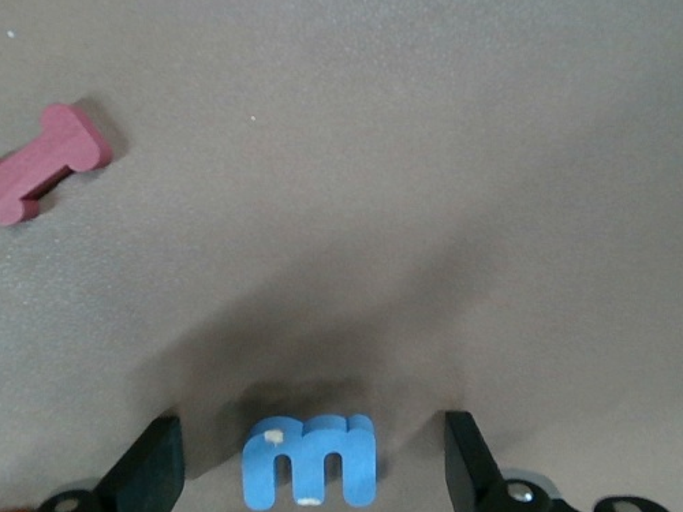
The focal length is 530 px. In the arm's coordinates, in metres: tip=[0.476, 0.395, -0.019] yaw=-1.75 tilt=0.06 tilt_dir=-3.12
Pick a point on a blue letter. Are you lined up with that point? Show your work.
Blue letter: at (312, 459)
Going straight down, the gripper lands at: (312, 429)
Gap right in the picture ≈ 0.001 m
Gap up in the picture ≈ 0.002 m
Picture right, in the arm's axes = (cos(yaw), sin(yaw)) = (cos(-1.75), sin(-1.75)) = (-0.178, -0.984)
Picture up, in the arm's axes = (-sin(yaw), cos(yaw)) = (0.984, -0.178)
Move = gap right · picture right + gap up · picture up = 0.001 · (-0.178, -0.984) + 0.002 · (0.984, -0.178) = (0.002, -0.001) m
Target = tip + move = (0.476, 0.395) + (0.002, -0.001) = (0.478, 0.394) m
Length of the move = √(0.002² + (-0.001)²) = 0.002 m
Lined up (within 0.02 m)? 0.002 < 0.02, so yes
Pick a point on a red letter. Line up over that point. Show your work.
Red letter: at (38, 163)
Going straight down, the gripper lands at: (312, 429)
Gap right in the picture ≈ -0.063 m
Gap up in the picture ≈ 0.084 m
Picture right, in the arm's axes = (cos(yaw), sin(yaw)) = (cos(-1.75), sin(-1.75)) = (-0.178, -0.984)
Picture up, in the arm's axes = (-sin(yaw), cos(yaw)) = (0.984, -0.178)
Move = gap right · picture right + gap up · picture up = -0.063 · (-0.178, -0.984) + 0.084 · (0.984, -0.178) = (0.094, 0.047) m
Target = tip + move = (0.476, 0.395) + (0.094, 0.047) = (0.570, 0.442) m
Length of the move = √(0.094² + 0.047²) = 0.105 m
Lined up already (within 0.02 m)? 0.105 ≥ 0.02, so no
